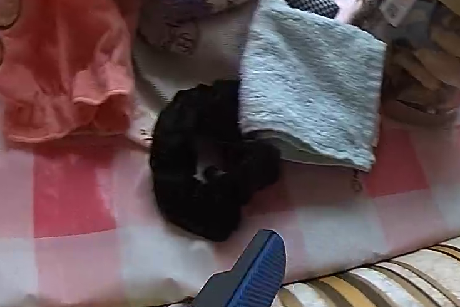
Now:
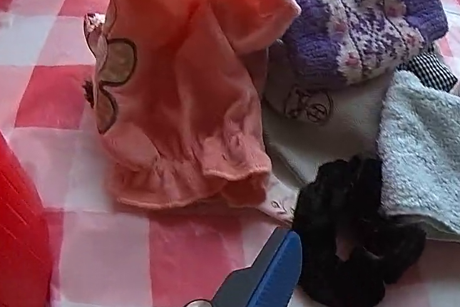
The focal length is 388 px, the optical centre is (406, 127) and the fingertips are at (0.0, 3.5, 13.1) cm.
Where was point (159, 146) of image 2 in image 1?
[42, 83]
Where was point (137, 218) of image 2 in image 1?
[24, 154]
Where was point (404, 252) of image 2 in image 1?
[250, 167]
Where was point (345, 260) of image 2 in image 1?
[204, 184]
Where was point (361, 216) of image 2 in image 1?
[222, 139]
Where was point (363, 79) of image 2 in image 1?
[229, 6]
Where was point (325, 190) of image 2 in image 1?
[179, 110]
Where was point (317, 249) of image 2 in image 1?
[173, 171]
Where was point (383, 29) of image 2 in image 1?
out of view
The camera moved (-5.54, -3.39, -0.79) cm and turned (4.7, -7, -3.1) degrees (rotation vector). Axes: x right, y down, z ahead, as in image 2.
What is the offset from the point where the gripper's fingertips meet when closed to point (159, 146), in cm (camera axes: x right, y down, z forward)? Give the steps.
In image 1: (42, 83)
Lens distortion: too large to triangulate
Depth by eye ≈ 18.4 cm
Right of the camera ≈ -13.8 cm
Down from the camera ≈ 1.1 cm
From the fingertips = (right, down, depth) - fingertips = (-13.8, 1.1, 18.4) - (0.0, 3.5, 13.1) = (-13.8, -2.4, 5.3) cm
If I closed now, would that point be between the fingertips? no
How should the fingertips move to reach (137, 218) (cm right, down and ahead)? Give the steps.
In image 1: (24, 154)
Lens distortion: too large to triangulate
Depth by eye ≈ 17.5 cm
Right of the camera ≈ -15.2 cm
Down from the camera ≈ 5.1 cm
From the fingertips = (right, down, depth) - fingertips = (-15.2, 5.1, 17.5) - (0.0, 3.5, 13.1) = (-15.2, 1.6, 4.4) cm
If I closed now, would that point be between the fingertips? no
